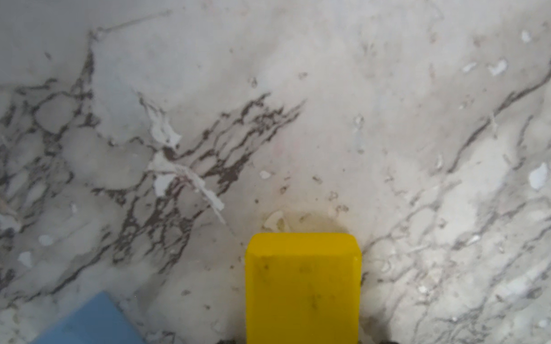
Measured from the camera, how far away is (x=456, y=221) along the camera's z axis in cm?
8.5

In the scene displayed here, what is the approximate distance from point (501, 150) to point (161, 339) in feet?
0.384

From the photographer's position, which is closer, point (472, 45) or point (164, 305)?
point (472, 45)

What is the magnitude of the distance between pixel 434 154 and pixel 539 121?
0.099ft

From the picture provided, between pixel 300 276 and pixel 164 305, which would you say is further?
pixel 164 305

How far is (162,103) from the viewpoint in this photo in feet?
0.290

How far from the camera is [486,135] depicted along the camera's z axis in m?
0.081

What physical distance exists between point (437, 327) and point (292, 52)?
0.295ft

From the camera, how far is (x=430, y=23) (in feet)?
0.256

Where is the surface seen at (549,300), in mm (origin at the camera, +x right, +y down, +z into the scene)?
(86, 38, 86)

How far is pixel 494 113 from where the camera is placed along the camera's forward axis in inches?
3.13

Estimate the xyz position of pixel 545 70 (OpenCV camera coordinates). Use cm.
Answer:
(7.4, -2.6, 7.6)

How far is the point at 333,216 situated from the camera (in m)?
0.088

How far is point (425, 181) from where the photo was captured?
0.276ft

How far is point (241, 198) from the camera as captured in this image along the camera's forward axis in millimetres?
90

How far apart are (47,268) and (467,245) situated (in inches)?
5.06

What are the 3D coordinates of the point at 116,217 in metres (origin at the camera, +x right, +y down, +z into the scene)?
(-0.047, 0.013, 0.095)

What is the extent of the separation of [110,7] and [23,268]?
0.078 metres

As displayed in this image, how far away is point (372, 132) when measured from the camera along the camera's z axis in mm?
84

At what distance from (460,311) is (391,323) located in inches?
0.87
